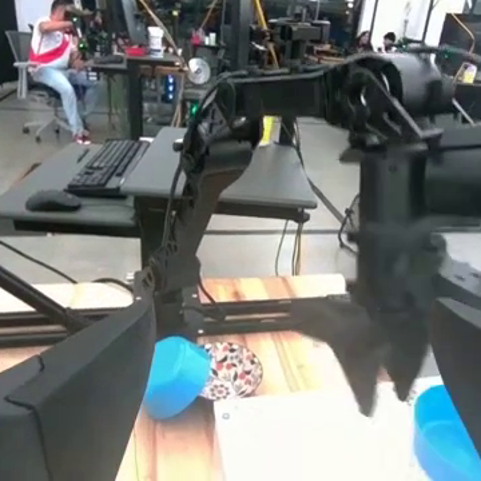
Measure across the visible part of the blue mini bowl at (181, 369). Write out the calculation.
True size ≈ 10.3 cm
Edges: (170, 416), (187, 341)
Size in pixels = √((187 − 170)² + (416 − 341)²) = 77 px
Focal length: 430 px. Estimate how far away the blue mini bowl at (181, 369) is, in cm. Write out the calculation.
Distance = focal length × true size / size in pixels = 430 × 10.3 / 77 = 57.5 cm
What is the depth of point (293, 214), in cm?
104.2
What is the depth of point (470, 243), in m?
3.364
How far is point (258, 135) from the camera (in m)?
0.511
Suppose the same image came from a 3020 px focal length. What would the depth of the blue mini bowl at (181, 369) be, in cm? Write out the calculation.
Distance = focal length × true size / size in pixels = 3020 × 10.3 / 77 = 404.0 cm
